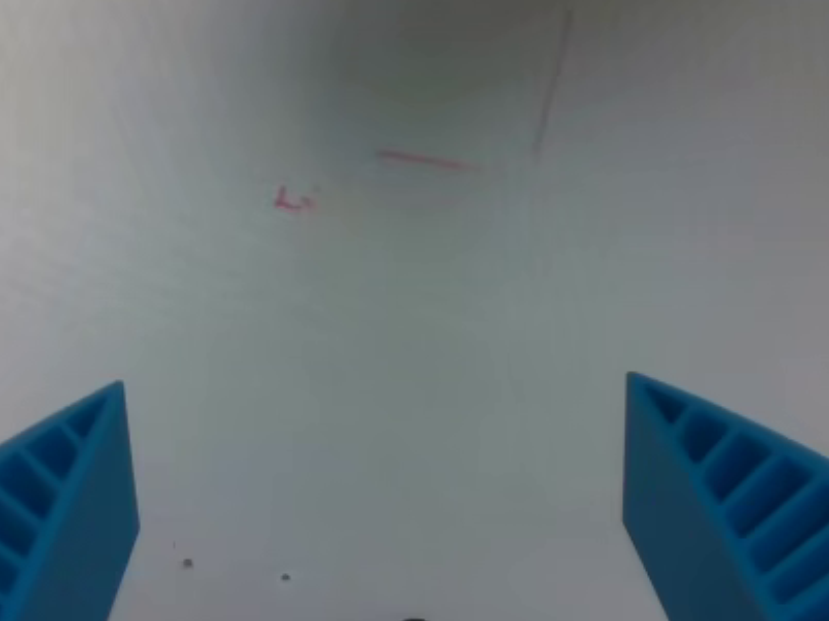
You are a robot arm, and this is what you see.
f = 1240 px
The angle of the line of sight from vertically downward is 24 degrees.
